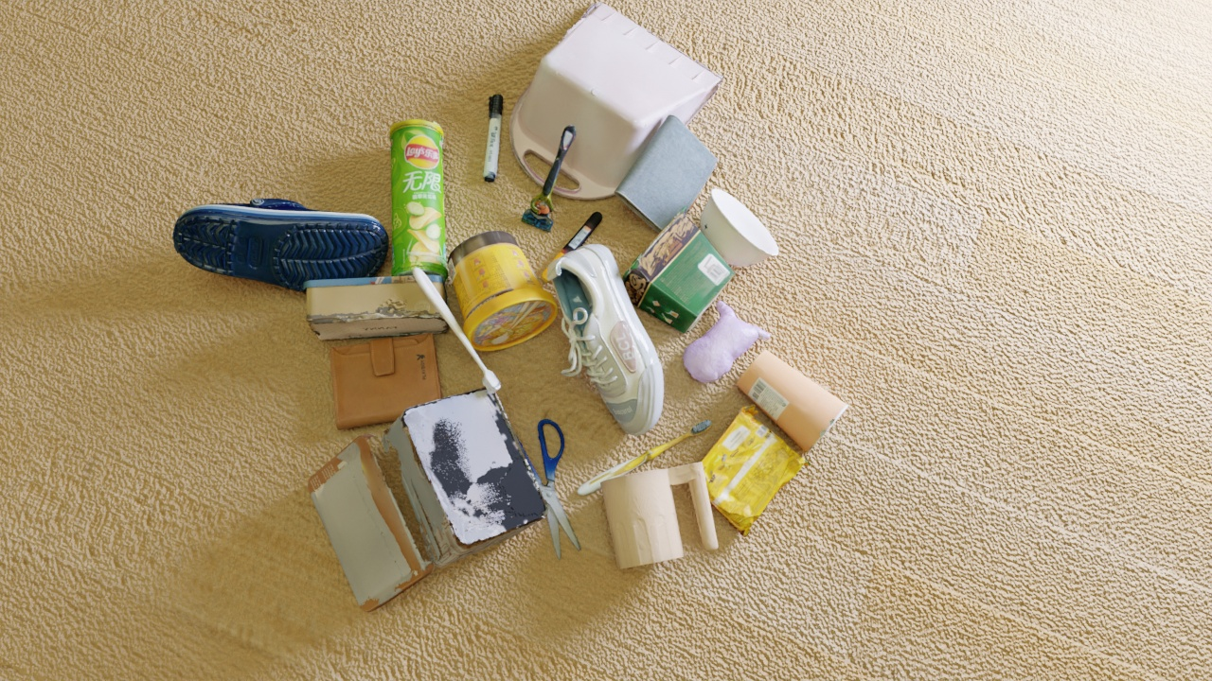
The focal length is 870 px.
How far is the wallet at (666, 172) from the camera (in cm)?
115.4
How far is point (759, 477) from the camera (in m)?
1.042
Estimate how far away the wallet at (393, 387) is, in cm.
108.4
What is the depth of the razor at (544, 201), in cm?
114.0
